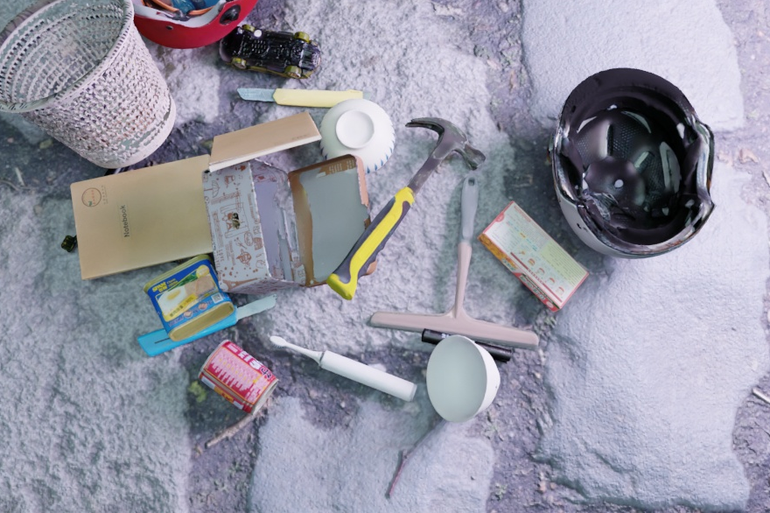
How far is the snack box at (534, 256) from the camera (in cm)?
117.3
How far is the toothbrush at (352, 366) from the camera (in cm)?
114.2
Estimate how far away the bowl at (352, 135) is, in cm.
119.6
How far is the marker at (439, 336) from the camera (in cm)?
115.7
